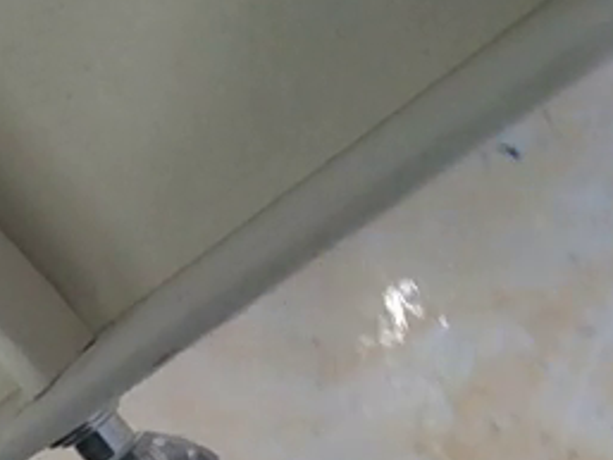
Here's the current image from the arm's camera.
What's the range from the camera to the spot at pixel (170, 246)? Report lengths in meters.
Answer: 0.183 meters
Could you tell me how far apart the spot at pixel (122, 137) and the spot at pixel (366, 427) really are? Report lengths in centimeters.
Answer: 7.8 centimeters
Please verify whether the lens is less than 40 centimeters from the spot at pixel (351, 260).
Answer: yes
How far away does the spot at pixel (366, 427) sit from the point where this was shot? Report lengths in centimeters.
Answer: 21.4 centimeters
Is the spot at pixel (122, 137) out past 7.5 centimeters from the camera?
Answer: yes
